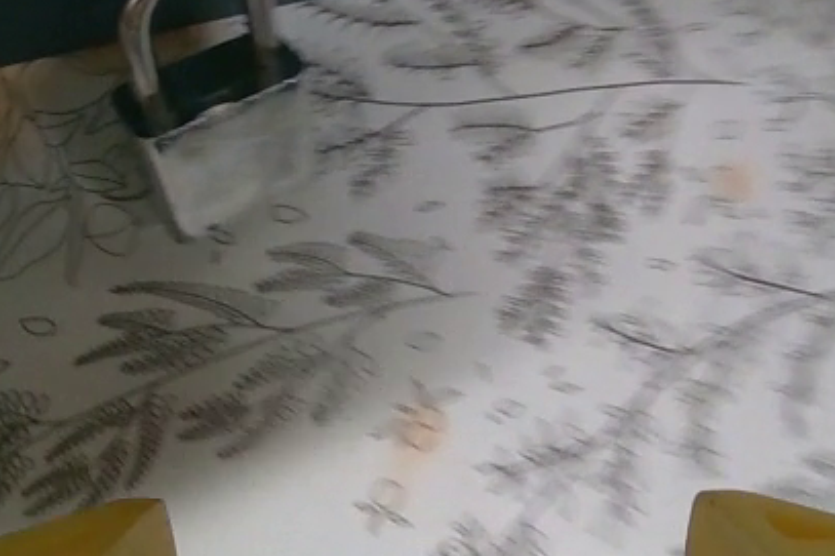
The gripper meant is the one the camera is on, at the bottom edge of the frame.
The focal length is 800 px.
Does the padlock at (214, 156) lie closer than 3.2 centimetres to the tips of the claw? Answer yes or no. No
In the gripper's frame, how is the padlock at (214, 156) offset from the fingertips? Left by 3.6 centimetres; up by 2.6 centimetres; forward by 5.4 centimetres
